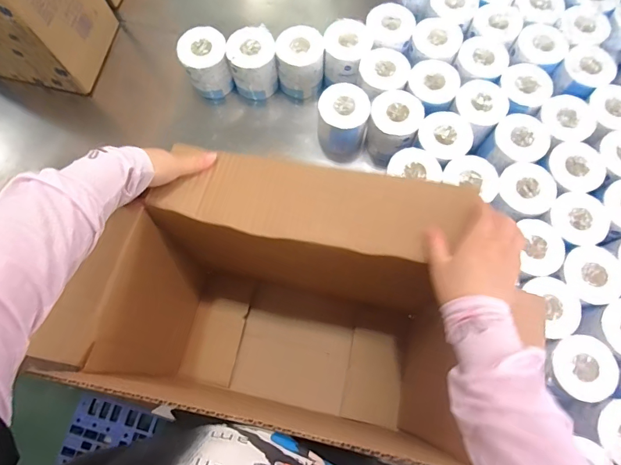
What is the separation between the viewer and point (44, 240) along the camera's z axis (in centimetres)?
32.4

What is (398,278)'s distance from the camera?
0.74 m

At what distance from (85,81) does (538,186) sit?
3.173ft

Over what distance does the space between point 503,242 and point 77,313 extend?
46.2cm

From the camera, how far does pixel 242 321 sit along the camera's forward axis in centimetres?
73.6

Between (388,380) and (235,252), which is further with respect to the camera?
(235,252)

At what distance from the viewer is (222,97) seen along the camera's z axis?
90.9 cm

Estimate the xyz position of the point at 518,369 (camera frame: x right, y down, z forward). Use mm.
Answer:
(184, 121, 350)

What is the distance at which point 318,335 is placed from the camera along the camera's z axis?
0.75m

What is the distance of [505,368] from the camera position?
34.9cm

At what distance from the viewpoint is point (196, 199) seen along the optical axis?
0.49 metres

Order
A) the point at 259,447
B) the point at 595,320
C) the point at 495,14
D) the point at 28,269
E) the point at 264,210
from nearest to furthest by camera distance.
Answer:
the point at 259,447, the point at 28,269, the point at 264,210, the point at 595,320, the point at 495,14

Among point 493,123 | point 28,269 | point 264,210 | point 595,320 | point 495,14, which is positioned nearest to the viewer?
point 28,269

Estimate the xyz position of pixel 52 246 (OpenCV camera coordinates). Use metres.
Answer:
(-0.213, 0.011, 0.328)

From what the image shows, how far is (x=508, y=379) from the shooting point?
1.125 feet

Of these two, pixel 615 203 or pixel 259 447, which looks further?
pixel 615 203

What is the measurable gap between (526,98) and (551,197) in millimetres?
206

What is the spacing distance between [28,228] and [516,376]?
16.75 inches

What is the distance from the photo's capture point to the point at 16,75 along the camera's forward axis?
0.91 metres

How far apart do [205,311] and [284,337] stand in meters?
0.16

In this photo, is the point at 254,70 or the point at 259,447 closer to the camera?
the point at 259,447

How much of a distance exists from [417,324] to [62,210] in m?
0.59

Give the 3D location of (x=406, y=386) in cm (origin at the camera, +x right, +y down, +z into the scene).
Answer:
(16.9, 27.1, 70.2)
